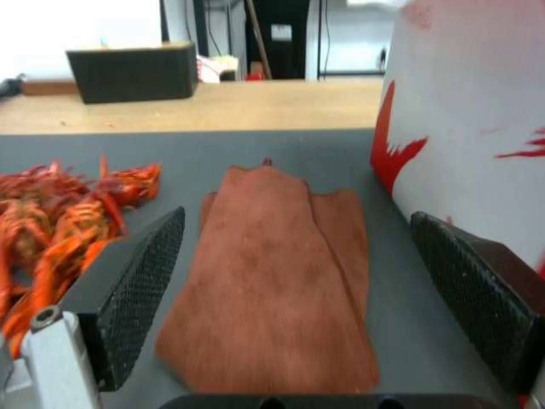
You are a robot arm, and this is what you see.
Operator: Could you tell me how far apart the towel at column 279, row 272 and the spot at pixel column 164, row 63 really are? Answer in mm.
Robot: 481
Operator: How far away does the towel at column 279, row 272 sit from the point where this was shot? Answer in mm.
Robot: 216
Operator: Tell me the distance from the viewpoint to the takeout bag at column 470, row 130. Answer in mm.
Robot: 187
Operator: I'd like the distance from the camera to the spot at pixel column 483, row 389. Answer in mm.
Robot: 173
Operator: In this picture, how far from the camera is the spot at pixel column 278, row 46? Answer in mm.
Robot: 2490
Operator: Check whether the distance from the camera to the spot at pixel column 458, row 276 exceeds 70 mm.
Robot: Yes
